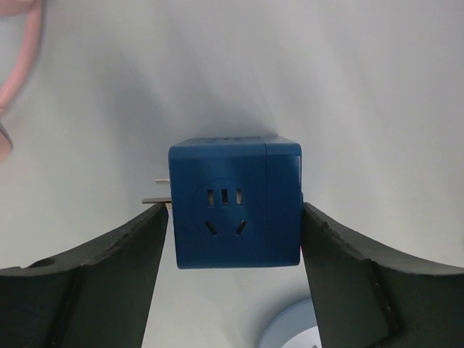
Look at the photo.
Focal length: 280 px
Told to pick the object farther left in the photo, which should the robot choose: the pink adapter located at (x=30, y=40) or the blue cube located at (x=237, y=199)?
the pink adapter

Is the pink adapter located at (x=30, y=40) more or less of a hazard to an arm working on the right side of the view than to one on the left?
less

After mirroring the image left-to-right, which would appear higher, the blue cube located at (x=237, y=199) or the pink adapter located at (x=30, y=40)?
the pink adapter

